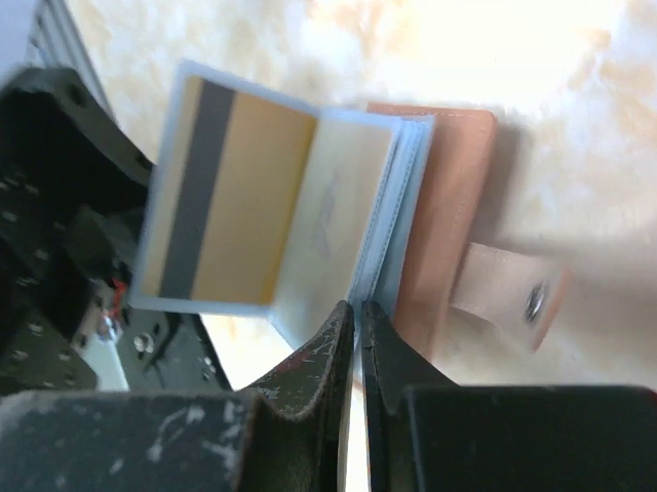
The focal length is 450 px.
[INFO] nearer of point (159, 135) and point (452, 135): point (452, 135)
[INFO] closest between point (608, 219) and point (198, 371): point (608, 219)
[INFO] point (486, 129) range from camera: 12 cm
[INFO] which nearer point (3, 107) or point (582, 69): point (582, 69)
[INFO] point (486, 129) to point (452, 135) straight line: 1 cm
